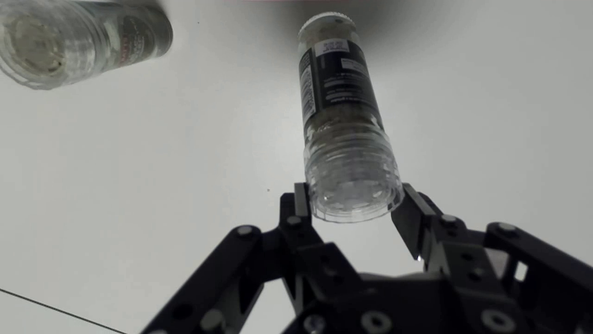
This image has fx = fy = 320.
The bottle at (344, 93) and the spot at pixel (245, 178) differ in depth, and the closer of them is the bottle at (344, 93).
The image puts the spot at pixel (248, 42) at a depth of 0.274 m.
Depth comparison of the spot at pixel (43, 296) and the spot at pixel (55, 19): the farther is the spot at pixel (43, 296).
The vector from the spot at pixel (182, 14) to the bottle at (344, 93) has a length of 0.184 m.
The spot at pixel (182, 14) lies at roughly 0.267 m from the camera.
